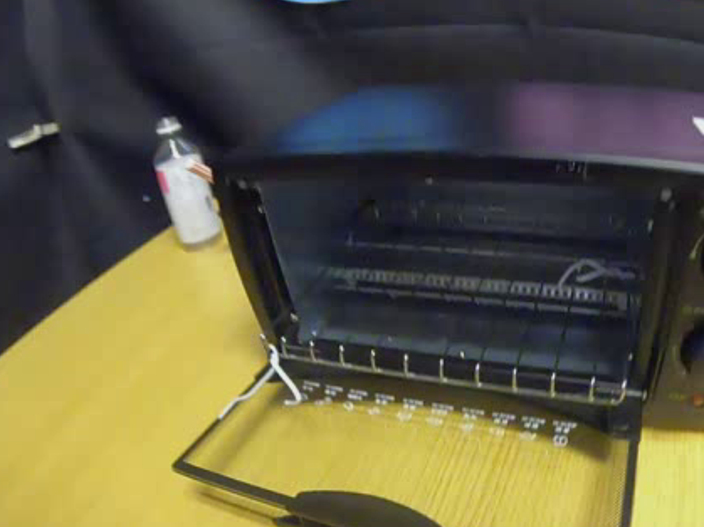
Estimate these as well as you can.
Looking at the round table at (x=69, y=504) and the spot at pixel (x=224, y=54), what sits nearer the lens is the round table at (x=69, y=504).
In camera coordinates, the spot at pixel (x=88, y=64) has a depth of 92.3 centimetres.
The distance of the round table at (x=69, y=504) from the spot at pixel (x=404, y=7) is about 81.1 centimetres.
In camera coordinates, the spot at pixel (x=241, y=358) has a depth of 45.5 centimetres.
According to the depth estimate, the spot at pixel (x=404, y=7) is 74.9 centimetres from the camera.
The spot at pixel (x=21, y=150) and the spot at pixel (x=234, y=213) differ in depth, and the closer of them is the spot at pixel (x=234, y=213).
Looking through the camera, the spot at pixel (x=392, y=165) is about 27.8 centimetres away.
